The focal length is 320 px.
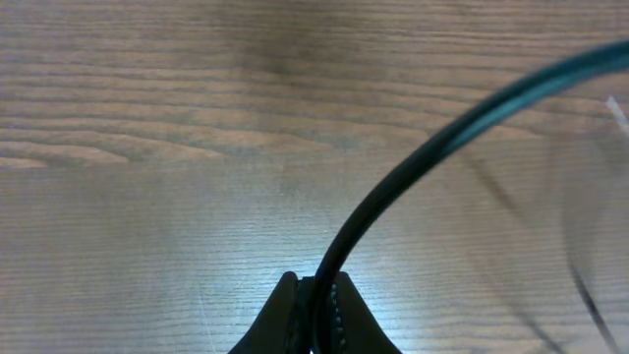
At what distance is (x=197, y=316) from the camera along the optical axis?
25.6 cm

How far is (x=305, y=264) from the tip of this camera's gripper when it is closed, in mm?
171

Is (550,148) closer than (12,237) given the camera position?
No

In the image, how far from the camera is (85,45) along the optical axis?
0.801ft

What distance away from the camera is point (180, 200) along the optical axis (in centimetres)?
25.2

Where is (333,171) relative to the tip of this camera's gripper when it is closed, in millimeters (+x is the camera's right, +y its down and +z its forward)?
(15, -38, 167)

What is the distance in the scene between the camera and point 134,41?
0.25 m

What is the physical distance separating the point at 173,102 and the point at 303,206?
0.13m

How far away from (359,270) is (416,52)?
18.8 centimetres

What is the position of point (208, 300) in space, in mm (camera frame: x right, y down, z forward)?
(-87, 99, 256)

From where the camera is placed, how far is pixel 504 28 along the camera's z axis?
10.67 inches

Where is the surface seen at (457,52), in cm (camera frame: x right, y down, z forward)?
(11.9, -10.6, 26.8)

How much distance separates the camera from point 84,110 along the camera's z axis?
0.24m

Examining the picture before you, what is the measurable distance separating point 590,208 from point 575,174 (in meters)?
0.03

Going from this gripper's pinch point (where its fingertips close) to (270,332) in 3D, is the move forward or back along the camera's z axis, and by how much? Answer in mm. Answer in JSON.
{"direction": "back", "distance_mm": 33}

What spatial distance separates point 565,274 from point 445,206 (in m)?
0.13

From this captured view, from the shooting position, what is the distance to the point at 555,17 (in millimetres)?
274

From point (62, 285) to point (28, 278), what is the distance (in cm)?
2.6

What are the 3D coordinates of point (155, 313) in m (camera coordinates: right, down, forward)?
(-0.129, 0.108, 0.253)

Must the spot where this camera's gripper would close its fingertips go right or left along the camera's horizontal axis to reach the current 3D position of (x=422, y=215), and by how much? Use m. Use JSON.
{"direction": "right", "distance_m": 0.090}

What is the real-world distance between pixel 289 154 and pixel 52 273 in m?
0.21

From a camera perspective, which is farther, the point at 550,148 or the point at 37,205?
the point at 550,148

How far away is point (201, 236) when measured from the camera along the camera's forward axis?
254 millimetres

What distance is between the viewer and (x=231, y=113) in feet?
0.83

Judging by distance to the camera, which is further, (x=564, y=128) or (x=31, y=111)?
(x=564, y=128)
